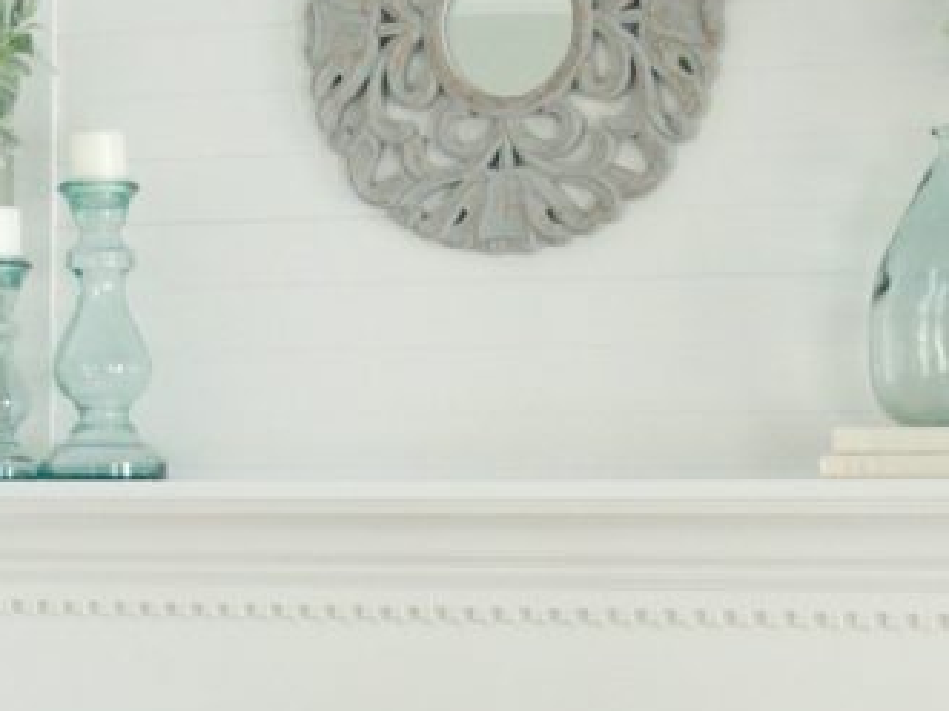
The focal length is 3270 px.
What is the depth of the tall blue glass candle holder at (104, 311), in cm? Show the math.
Opposite edges: (106, 177), (106, 481)
Physical span ~ 36.9 cm
Apparent span = 481 - 177 = 304 px
Depth = focal length * physical span / apparent span = 3270 * 36.9 / 304 = 396.9 cm
